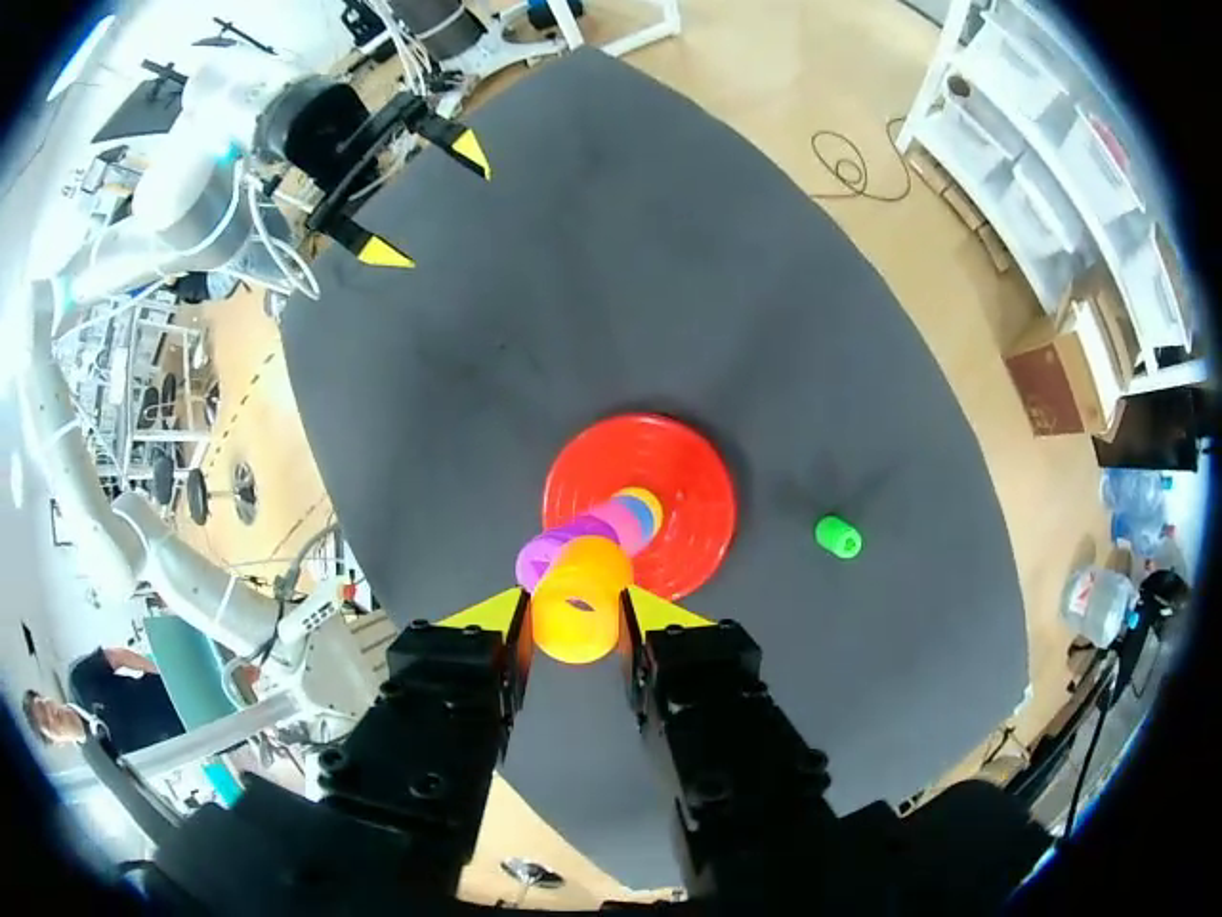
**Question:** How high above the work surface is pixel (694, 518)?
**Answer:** about 2.1 cm

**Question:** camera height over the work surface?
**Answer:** about 35.7 cm

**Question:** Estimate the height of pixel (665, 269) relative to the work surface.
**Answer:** about 0.0 cm

